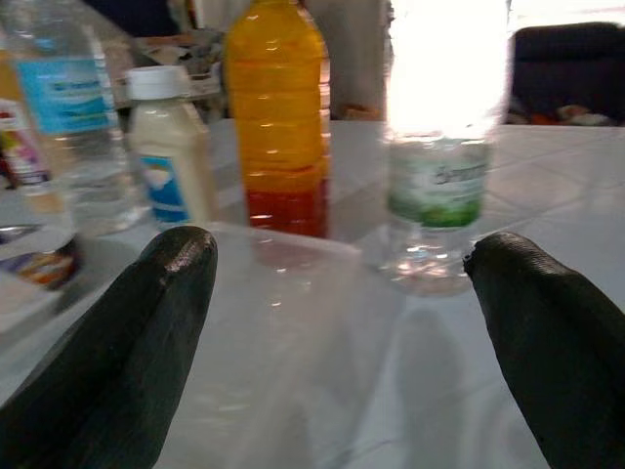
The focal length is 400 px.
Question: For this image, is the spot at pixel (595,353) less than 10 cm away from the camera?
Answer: Yep.

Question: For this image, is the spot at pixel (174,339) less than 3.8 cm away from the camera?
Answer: Nope.

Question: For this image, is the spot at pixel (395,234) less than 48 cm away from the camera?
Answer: Yep.

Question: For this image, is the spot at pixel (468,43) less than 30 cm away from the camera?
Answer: Yep.

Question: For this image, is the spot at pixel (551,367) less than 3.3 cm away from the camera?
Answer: Nope.

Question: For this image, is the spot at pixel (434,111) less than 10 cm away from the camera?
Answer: Nope.

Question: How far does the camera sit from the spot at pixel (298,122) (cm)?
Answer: 26.2 cm.

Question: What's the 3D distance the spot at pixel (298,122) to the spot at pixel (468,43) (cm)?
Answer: 11.2 cm.

